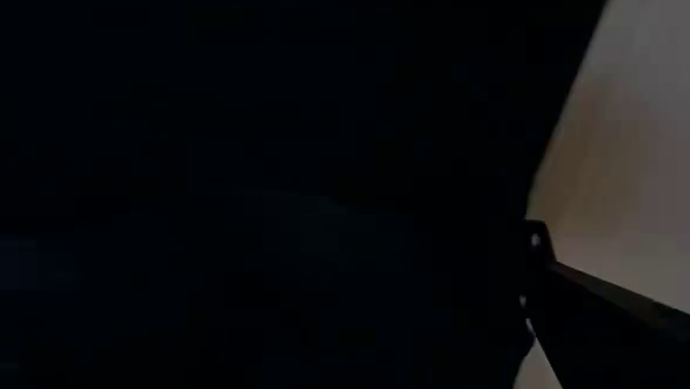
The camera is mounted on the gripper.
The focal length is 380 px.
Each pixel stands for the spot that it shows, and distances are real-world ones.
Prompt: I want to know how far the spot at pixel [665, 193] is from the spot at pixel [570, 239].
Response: 2.8 cm.

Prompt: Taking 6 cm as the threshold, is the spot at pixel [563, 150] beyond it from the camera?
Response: Yes.

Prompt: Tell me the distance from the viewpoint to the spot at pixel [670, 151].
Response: 10.1 cm.

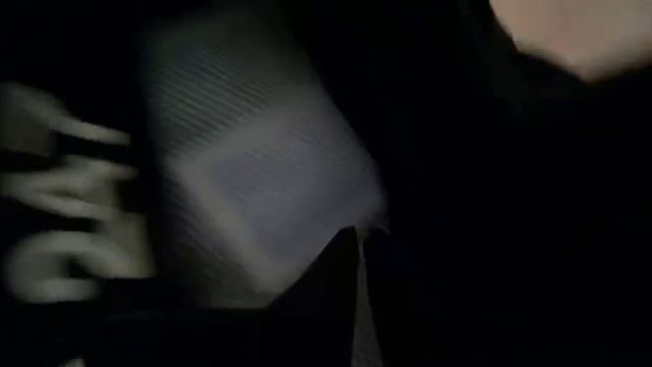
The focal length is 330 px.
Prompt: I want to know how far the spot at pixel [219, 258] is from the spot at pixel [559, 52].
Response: 26.7 cm.

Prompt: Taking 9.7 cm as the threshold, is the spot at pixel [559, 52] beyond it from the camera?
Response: Yes.

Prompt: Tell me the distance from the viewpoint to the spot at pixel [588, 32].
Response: 24.3 cm.

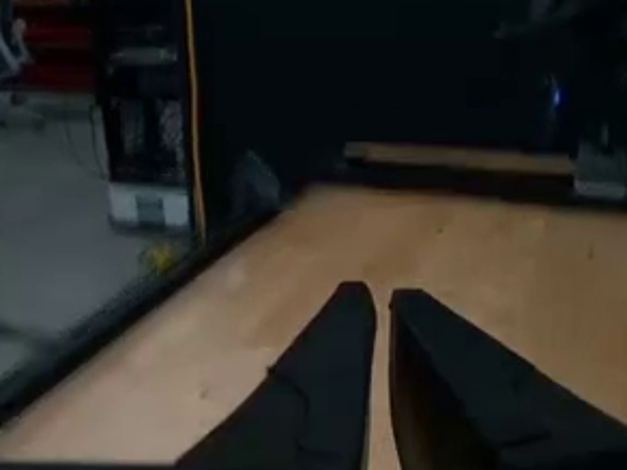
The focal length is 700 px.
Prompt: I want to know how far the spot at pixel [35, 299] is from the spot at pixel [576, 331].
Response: 232.4 cm.

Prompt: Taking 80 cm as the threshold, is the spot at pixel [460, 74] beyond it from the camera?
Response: Yes.

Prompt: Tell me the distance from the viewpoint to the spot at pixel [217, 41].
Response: 156.0 cm.

